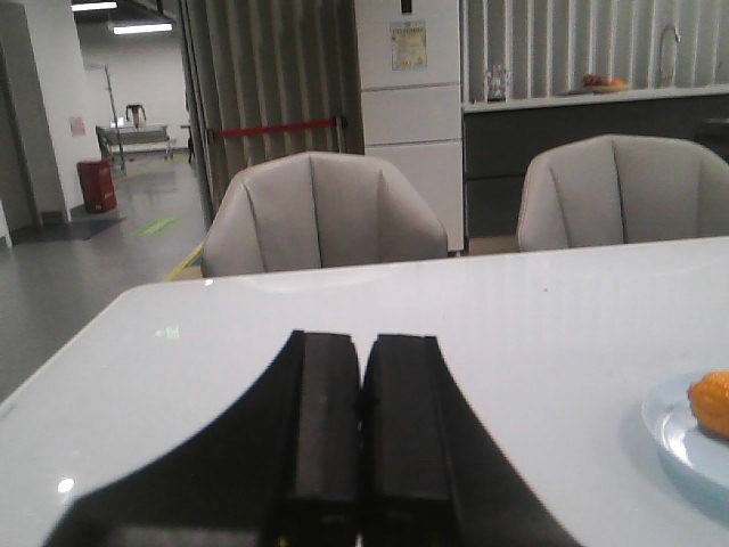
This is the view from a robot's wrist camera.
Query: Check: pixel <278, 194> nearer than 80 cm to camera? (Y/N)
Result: N
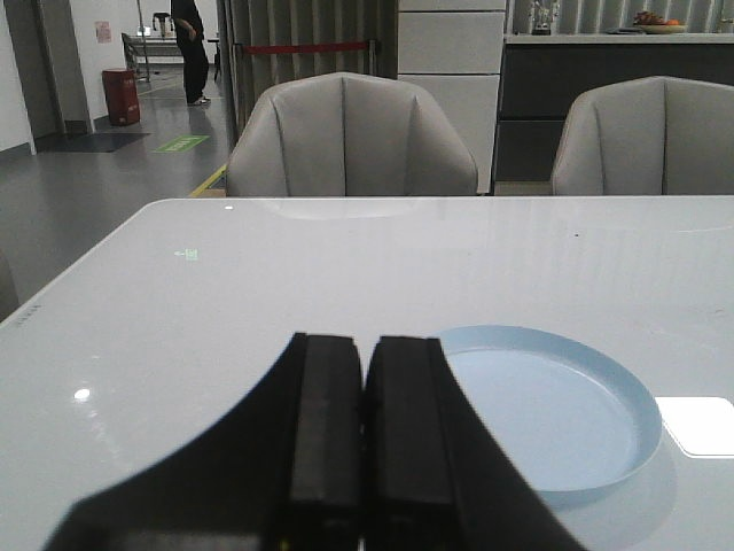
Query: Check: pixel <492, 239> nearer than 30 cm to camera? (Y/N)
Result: N
